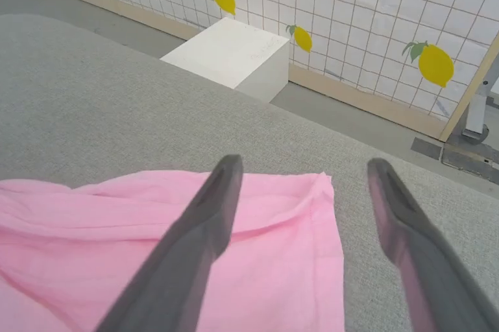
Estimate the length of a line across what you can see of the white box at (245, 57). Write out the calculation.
True size ≈ 27.2 cm
Edges: (194, 36), (288, 75)
Apparent size = √((288 - 194)² + (75 - 36)²) = 102 px
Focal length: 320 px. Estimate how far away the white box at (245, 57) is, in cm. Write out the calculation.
Depth = focal length · true size / apparent size = 320 · 27.2 / 102 = 85.3 cm
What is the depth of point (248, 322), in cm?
18.1
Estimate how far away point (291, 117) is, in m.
0.348
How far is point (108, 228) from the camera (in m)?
0.210
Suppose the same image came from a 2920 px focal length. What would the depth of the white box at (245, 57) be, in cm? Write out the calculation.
Depth = focal length · true size / apparent size = 2920 · 27.2 / 102 = 778.7 cm
